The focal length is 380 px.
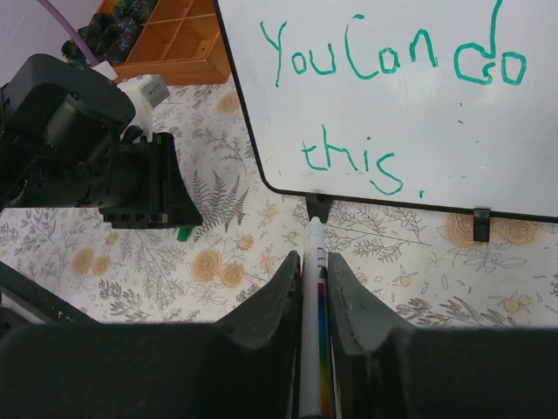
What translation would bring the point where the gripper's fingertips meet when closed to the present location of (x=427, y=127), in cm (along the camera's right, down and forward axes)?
(10.2, -8.4, 13.8)

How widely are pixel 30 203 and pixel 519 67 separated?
367 millimetres

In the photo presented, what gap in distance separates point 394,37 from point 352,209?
0.175 metres

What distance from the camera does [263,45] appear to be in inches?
12.90

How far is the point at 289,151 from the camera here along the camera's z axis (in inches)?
14.78

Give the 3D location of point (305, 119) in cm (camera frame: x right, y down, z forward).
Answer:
(2.5, -8.2, 34.4)

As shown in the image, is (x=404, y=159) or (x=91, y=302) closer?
(x=404, y=159)

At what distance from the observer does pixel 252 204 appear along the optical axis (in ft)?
1.486

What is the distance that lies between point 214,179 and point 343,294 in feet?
1.369

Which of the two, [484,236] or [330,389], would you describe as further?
[484,236]

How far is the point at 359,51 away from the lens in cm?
28.5

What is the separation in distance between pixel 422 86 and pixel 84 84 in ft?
0.799

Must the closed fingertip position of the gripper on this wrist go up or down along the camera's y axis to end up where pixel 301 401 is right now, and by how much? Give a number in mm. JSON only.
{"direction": "down", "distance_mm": 24}

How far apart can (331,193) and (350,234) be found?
46 mm

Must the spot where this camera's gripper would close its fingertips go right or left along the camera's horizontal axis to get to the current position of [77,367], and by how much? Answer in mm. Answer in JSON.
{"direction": "left", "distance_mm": 32}

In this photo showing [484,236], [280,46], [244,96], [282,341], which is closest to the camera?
[282,341]

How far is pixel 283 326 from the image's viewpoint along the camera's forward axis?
7.9 cm

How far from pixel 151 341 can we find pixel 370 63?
0.291m

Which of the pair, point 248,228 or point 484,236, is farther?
point 248,228

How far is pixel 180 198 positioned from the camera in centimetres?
43.7

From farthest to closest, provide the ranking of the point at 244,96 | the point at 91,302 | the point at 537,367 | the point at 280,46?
the point at 91,302 → the point at 244,96 → the point at 280,46 → the point at 537,367

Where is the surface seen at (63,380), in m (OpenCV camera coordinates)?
(-0.018, 0.014, 0.033)

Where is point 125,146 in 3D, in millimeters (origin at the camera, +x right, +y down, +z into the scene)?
(-147, -61, 383)

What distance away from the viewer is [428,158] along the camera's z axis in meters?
0.299

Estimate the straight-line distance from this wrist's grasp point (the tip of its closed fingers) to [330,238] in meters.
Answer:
0.243

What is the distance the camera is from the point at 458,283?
1.030 ft

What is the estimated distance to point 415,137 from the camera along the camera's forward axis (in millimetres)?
296
